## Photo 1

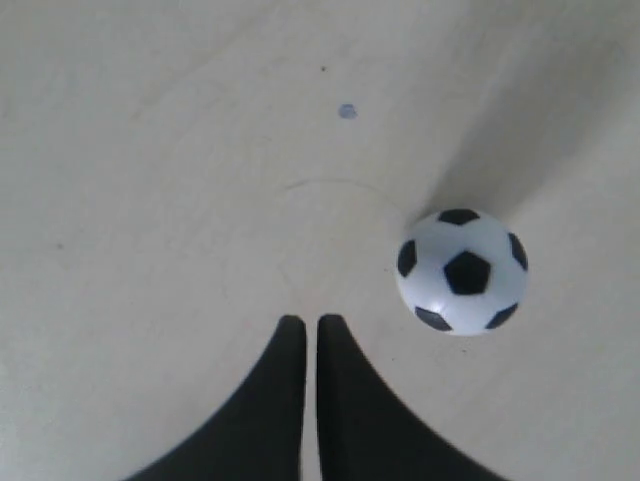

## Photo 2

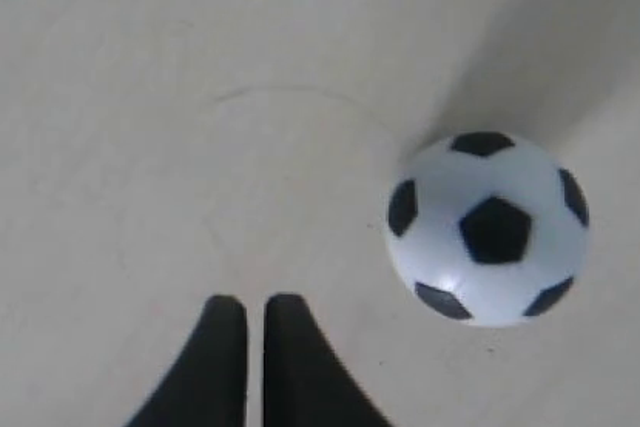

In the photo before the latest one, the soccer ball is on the right.
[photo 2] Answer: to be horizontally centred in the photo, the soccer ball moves left.
